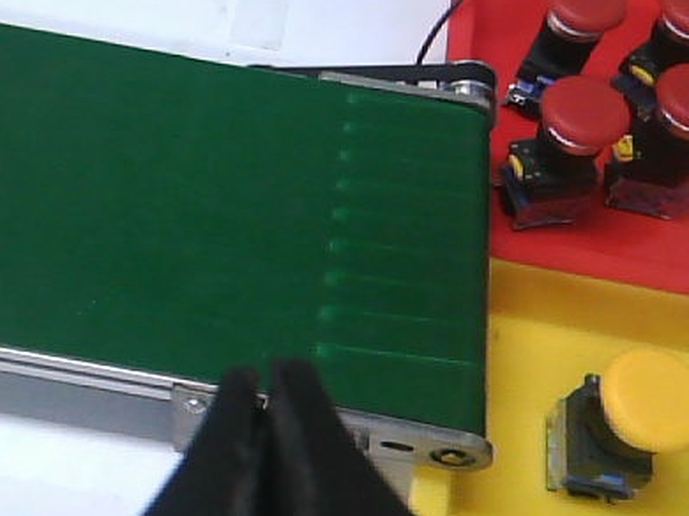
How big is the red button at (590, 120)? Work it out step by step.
Real span ≈ 3.4 cm
Edges: (559, 82), (609, 143)
Span in the image = √((609 - 559)² + (143 - 82)²) = 79 px
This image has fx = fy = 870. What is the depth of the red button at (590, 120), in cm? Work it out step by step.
Distance from the camera = focal length × real span / span in the image = 870 × 3.4 / 79 = 37.4 cm
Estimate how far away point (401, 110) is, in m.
0.38
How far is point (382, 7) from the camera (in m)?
0.51
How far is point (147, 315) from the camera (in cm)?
31.6
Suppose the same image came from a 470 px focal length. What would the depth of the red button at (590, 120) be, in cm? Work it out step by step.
Distance from the camera = focal length × real span / span in the image = 470 × 3.4 / 79 = 20.2 cm
